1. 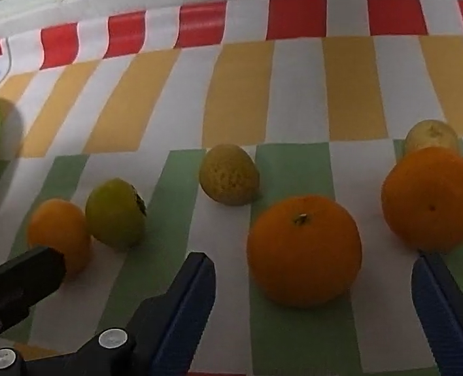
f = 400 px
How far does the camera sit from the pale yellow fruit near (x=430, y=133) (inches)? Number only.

6.1

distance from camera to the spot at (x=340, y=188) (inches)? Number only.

7.0

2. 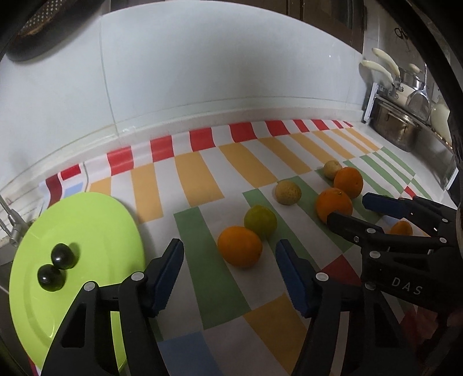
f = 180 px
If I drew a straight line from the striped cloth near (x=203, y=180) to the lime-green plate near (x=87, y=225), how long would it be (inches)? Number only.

5.9

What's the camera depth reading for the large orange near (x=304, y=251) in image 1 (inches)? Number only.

5.0

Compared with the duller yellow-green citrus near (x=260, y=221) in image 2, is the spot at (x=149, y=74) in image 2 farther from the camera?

Yep

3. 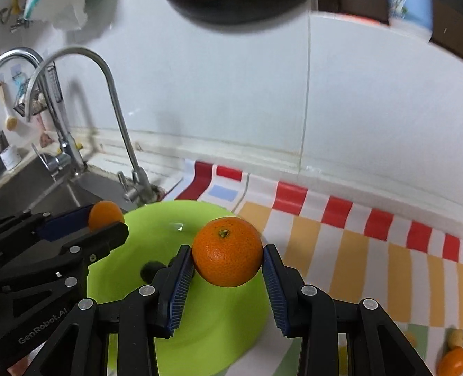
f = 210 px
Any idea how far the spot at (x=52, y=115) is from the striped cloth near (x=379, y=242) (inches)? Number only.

25.4

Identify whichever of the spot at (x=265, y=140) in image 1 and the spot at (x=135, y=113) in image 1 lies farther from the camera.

spot at (x=135, y=113) in image 1

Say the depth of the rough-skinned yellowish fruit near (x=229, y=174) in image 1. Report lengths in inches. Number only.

6.6

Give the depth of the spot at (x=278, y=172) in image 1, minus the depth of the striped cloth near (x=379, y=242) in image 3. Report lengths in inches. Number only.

-1.2

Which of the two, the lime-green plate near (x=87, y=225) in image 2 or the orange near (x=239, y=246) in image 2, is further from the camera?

lime-green plate

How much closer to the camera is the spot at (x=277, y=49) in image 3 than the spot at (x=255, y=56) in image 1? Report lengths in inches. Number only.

2.3

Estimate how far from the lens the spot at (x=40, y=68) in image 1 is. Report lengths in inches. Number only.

12.6

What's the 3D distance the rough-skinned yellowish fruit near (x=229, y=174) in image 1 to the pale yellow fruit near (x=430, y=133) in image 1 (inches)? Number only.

3.4

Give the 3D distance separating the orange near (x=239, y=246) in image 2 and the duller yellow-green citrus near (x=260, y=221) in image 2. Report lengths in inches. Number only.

1.2

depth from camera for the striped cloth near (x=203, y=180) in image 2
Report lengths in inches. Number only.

8.4

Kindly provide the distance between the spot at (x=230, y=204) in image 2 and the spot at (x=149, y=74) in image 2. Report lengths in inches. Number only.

8.6

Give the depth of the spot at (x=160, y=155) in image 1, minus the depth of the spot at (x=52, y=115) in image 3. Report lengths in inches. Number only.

-4.6

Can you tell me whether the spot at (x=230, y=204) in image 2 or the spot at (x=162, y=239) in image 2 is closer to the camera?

spot at (x=162, y=239) in image 2

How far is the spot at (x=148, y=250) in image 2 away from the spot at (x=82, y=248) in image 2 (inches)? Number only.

3.1

